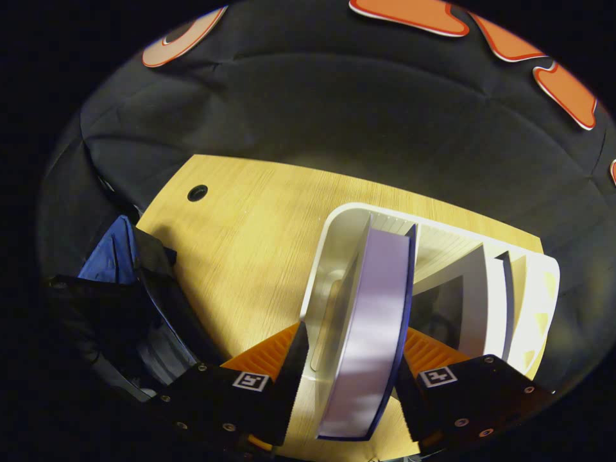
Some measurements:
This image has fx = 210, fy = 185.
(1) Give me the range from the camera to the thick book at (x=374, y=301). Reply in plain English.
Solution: The camera sees the thick book at (x=374, y=301) at a depth of 0.099 m.
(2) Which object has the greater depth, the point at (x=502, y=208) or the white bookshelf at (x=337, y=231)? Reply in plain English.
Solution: Given the point at (x=502, y=208) and the white bookshelf at (x=337, y=231), the farther one from the lens is the point at (x=502, y=208).
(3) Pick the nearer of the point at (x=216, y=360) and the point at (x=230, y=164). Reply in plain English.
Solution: In this photo, of the point at (x=216, y=360) and the point at (x=230, y=164), the one closer to the camera is the point at (x=216, y=360).
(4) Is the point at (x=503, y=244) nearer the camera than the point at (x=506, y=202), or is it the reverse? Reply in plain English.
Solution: Of the point at (x=503, y=244) and the point at (x=506, y=202), the shallower in depth is the point at (x=503, y=244).
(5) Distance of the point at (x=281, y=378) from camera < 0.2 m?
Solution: Yes.
